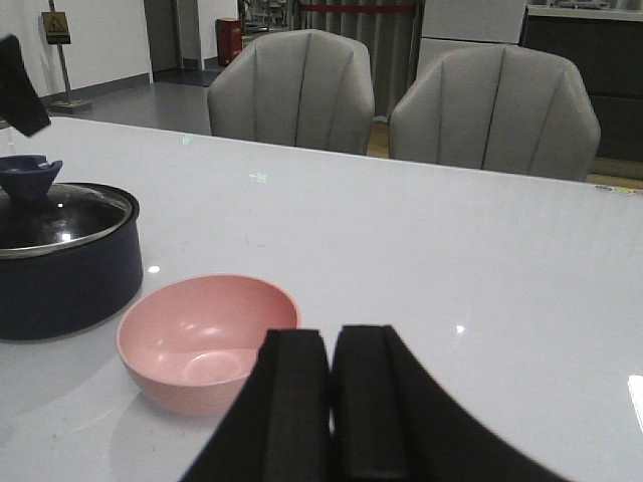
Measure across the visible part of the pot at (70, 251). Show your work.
Physical size ≈ 14.5 cm
Edge pixels: (71, 184), (71, 331)
Size in pixels = 331 − 184 = 147 px
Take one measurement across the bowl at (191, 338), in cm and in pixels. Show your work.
Physical size ≈ 12.9 cm
Edge pixels: (146, 395), (248, 277)
Size in pixels = √((248 − 146)² + (395 − 277)²) = 156 px
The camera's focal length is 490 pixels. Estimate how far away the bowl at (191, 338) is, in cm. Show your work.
Depth = focal length × physical size ÷ size in pixels = 490 × 12.9 ÷ 156 = 40.5 cm
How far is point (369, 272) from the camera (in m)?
0.557
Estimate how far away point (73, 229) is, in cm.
42.1
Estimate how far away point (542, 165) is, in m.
1.172
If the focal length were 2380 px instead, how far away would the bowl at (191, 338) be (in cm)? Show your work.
Depth = focal length × physical size ÷ size in pixels = 2380 × 12.9 ÷ 156 = 196.8 cm
